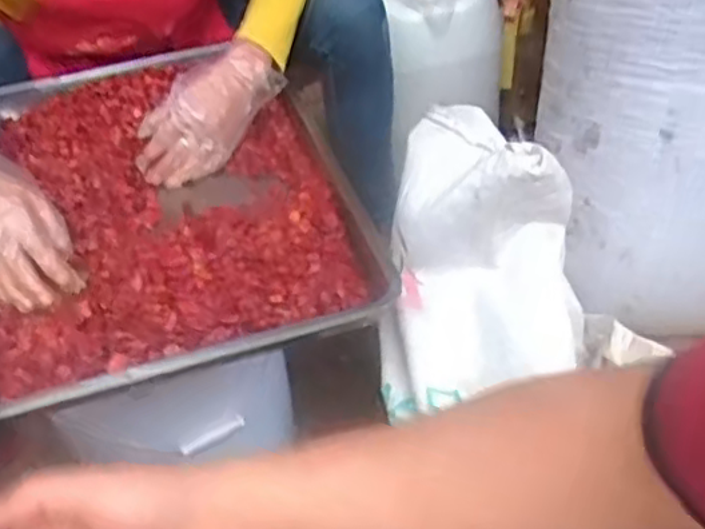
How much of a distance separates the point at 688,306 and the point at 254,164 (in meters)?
0.66

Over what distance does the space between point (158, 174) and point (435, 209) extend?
12.38 inches

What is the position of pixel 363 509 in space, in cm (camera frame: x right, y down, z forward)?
(0.6, 12.5, 40.8)

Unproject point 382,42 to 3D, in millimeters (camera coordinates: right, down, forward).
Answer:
(40, -292, 1060)

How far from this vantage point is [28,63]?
1.14 metres

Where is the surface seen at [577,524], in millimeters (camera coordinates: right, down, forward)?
(110, 127, 388)

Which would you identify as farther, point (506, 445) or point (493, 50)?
point (493, 50)

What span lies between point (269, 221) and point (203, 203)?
0.14m

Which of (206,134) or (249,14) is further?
(249,14)

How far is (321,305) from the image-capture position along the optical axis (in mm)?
756

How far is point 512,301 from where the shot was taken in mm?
1021

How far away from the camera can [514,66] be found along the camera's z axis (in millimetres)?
1301

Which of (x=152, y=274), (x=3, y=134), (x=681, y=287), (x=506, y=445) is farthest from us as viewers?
(x=681, y=287)

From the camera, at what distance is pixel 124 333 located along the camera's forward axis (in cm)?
71.5

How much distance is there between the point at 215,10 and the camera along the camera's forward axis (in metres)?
1.08

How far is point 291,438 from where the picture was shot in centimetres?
105.2

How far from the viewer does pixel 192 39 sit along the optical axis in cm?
111.4

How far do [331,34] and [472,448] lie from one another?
0.76 meters

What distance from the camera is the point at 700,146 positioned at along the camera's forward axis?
104.2 cm

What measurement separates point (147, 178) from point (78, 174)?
0.256 ft

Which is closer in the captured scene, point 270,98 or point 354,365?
point 270,98

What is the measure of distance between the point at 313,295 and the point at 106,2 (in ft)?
1.86

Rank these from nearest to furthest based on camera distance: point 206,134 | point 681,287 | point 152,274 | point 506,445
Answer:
point 506,445 < point 152,274 < point 206,134 < point 681,287
